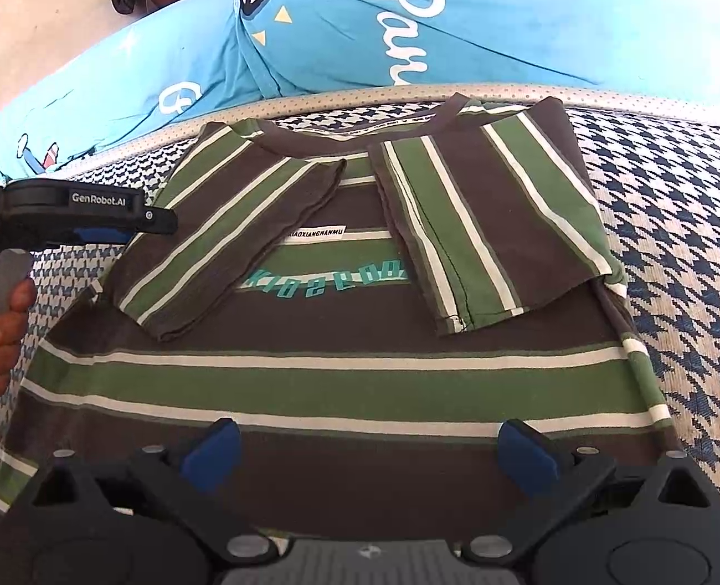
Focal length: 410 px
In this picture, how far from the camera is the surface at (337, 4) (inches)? Looks like 13.8 in.
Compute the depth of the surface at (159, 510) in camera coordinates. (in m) 0.065 m, roughly.
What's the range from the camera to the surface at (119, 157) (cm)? I'd estimate 47.6 cm.
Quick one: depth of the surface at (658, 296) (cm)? 17.3 cm or so.
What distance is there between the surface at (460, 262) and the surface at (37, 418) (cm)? About 28.2 cm apart.
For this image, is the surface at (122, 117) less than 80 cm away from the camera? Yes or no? Yes.
